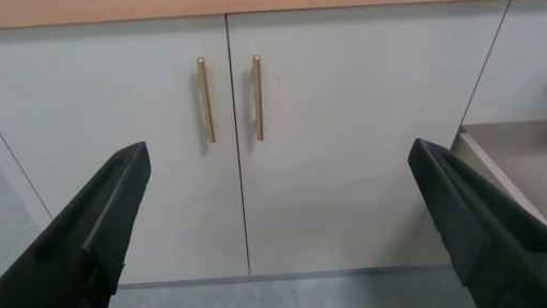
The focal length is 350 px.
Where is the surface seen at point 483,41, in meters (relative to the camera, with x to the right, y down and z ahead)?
(0.328, -0.175, 0.575)

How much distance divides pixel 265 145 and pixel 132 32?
0.290m

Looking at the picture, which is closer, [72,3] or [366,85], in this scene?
[72,3]

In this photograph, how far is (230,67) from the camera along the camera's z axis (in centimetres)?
55.9

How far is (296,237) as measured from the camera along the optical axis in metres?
0.834

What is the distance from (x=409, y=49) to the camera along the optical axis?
0.569m

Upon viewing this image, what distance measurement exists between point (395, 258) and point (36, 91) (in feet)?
2.872

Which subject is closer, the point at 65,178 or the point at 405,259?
the point at 65,178

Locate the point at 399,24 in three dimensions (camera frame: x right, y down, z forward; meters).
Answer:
(0.186, -0.191, 0.541)

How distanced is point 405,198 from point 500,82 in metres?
0.287

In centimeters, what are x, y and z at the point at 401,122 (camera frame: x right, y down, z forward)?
(23.0, -5.6, 65.4)

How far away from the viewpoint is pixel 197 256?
33.11 inches

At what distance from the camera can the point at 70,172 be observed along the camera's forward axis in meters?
0.646

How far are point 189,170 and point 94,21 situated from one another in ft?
0.986

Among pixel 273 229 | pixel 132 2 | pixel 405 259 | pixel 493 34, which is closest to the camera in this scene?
pixel 132 2

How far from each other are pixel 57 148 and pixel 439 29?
2.183 ft

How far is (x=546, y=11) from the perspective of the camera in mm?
556

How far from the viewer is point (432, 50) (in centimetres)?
57.3

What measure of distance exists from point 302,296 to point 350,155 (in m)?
0.499

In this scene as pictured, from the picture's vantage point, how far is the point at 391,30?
0.547 meters

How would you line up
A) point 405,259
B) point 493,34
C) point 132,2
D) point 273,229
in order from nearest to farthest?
point 132,2 → point 493,34 → point 273,229 → point 405,259

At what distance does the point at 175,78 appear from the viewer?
21.94 inches
